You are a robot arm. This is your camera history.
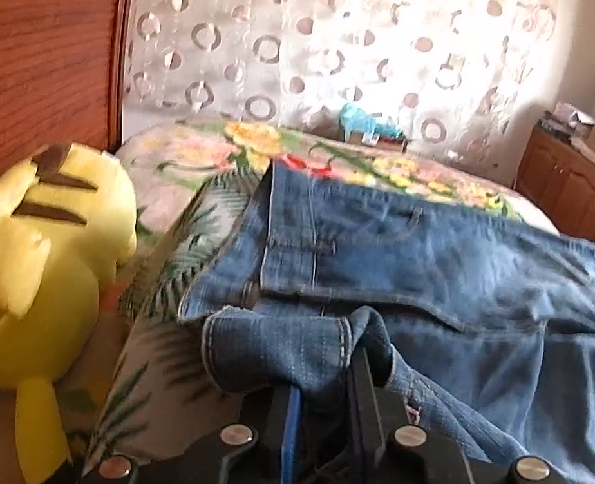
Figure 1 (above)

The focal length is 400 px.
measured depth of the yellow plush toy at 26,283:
32 cm
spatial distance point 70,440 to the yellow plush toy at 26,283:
19 cm
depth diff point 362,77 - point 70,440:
152 cm
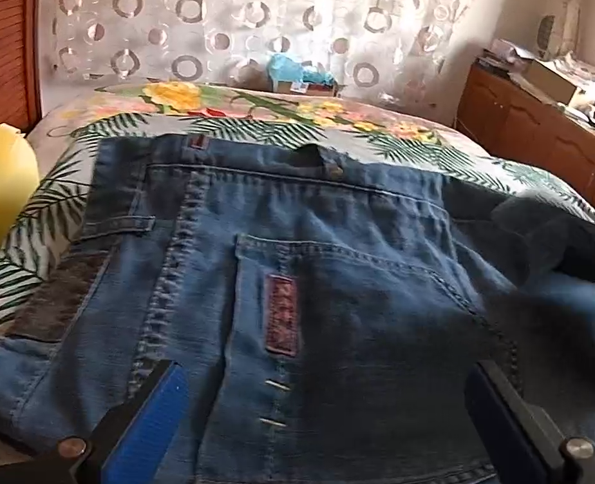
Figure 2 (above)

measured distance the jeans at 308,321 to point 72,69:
209 cm
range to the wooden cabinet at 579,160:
130 cm
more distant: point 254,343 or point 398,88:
point 398,88
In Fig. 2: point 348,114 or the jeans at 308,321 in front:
the jeans at 308,321
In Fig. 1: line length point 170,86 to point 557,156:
205 cm
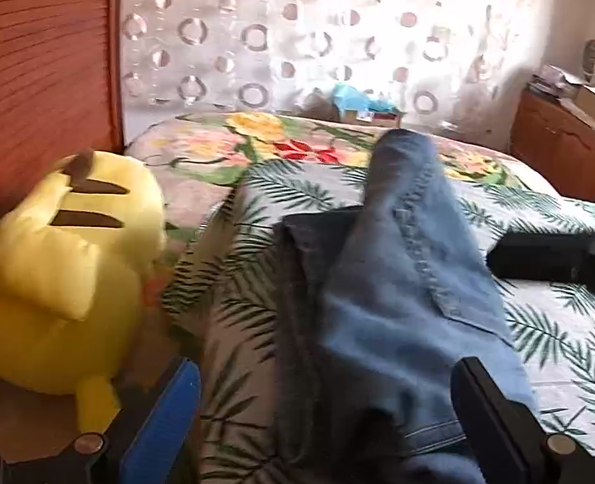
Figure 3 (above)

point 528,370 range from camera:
26 cm
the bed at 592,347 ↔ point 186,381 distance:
35 cm
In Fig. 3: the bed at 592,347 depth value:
28 cm
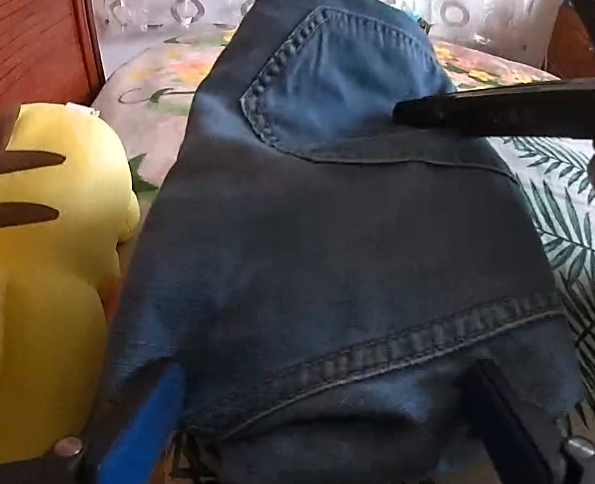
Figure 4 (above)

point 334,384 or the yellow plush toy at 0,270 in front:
point 334,384
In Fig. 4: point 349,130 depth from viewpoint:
16 cm
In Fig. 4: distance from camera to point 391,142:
15 cm
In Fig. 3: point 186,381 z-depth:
10 cm
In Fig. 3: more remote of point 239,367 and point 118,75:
point 118,75
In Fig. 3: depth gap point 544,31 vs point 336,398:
156 cm
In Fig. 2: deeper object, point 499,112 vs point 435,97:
point 435,97
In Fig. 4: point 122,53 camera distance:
164 cm
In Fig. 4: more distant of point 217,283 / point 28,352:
point 28,352
